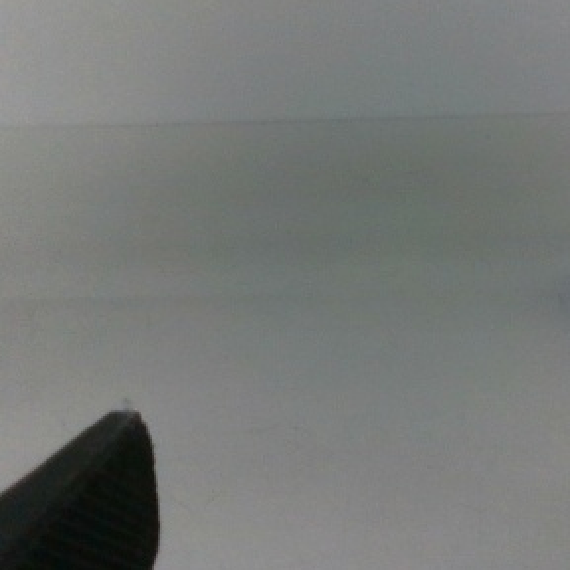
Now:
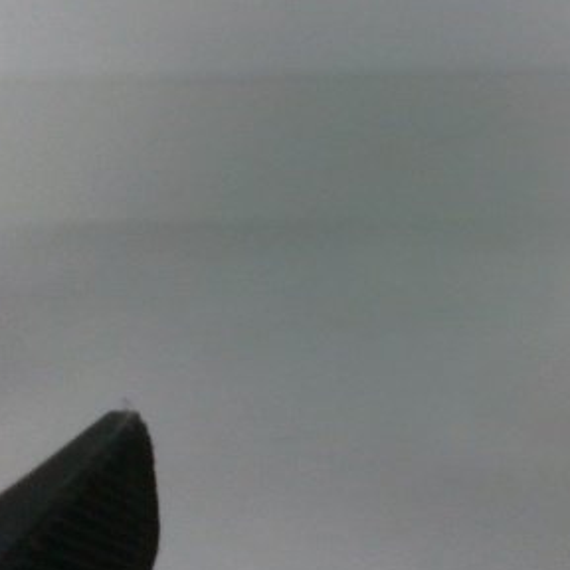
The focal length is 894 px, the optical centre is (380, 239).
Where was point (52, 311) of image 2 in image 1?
[23, 320]
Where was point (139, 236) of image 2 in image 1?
[115, 253]
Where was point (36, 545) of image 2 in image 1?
on the gripper
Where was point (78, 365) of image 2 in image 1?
[47, 369]
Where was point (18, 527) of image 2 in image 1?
on the gripper
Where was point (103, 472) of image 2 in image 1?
on the gripper
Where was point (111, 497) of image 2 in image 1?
on the gripper
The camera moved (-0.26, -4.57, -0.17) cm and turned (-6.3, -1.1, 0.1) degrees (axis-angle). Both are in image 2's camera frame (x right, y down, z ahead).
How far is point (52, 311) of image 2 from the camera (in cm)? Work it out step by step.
In image 1: (23, 320)
Lens distortion: small
With the camera's turn undone = (23, 320) rotated by (6.3, 1.1, -0.1) degrees = (44, 222)
Disparity in y = 222 - 311 = -89 px
Pixels from centre = 222 - 239 = -17 px
Depth = (focal length * move down - pixels from centre * move ahead) / disparity = (894 * (-4.57) - (-17) * (-0.17)) / (-89) = (-4085.58 - 2.89) / (-89) = -4088.47 / (-89) = 45.9 cm
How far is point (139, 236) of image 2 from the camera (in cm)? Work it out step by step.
In image 1: (115, 253)
Lens distortion: small
With the camera's turn undone = (115, 253) rotated by (6.3, 1.1, -0.1) degrees = (132, 155)
Disparity in y = 155 - 236 = -81 px
Pixels from centre = 155 - 239 = -84 px
Depth = (focal length * move down - pixels from centre * move ahead) / disparity = (894 * (-4.57) - (-84) * (-0.17)) / (-81) = (-4085.58 - 14.28) / (-81) = -4099.86 / (-81) = 50.6 cm
